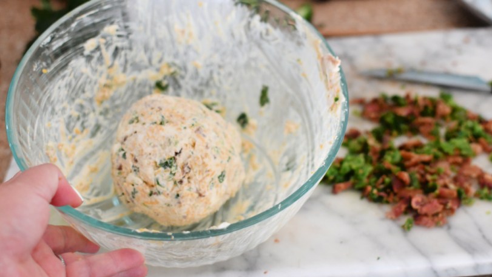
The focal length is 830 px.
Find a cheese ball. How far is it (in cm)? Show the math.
Location: (175, 160)
Edges: (117, 129), (236, 191)
Size in pixels = √((236 − 117)² + (191 − 129)²) = 134 px
Real size ≈ 10.0 cm
Distance = focal length × real size / size in pixels = 830 × 10.0 / 134 = 61.9 cm
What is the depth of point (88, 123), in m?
0.687
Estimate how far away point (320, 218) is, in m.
0.674
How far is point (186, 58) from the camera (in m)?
0.717
